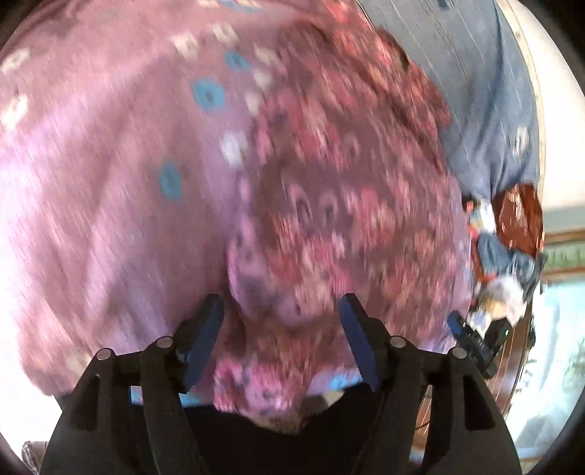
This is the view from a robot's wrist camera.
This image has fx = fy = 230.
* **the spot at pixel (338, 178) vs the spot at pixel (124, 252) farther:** The spot at pixel (338, 178).
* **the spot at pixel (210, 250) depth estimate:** 11.1 cm.
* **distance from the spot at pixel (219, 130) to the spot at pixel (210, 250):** 6.8 cm.
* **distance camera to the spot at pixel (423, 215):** 26.8 cm.
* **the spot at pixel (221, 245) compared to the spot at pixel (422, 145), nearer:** The spot at pixel (221, 245).
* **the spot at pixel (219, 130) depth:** 11.5 cm.
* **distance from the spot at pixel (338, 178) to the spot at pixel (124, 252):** 15.1 cm.
